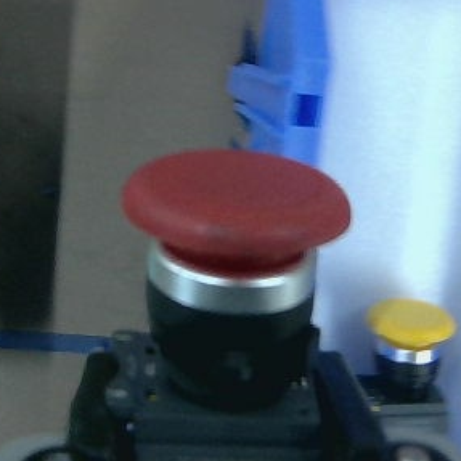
Q1. For my lab report, what is the width of the red button seen at x=232, y=212? Give it in centimeters. No need to be exact. Spell it out.
A1. four centimetres

